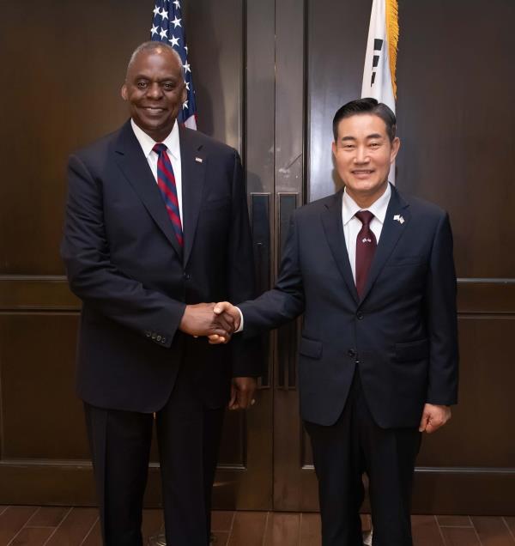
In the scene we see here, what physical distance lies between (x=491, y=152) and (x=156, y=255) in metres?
1.55

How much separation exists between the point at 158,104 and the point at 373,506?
1380mm

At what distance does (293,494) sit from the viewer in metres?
3.18

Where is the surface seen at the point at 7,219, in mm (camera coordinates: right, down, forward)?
(-1067, -229, 3125)

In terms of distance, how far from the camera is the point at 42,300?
3.15 meters

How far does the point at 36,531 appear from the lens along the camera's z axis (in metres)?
3.00

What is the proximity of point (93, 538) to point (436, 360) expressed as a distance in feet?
5.36

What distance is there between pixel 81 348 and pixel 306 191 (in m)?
1.22

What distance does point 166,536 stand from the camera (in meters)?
2.35

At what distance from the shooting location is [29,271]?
3.15m

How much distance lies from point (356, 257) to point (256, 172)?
958 mm

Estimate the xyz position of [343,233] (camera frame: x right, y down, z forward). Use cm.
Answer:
(26, -12, 221)

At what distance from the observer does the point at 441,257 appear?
2146 millimetres

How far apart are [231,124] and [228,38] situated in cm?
34

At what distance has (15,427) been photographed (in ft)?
10.6

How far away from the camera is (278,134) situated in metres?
3.00

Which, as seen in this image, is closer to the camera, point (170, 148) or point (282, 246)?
point (170, 148)

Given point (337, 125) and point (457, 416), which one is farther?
point (457, 416)

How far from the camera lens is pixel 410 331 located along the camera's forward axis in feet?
7.02

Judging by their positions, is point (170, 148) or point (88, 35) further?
point (88, 35)

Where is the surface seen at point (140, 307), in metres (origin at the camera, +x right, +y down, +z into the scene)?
(-0.34, 0.10, 2.10)
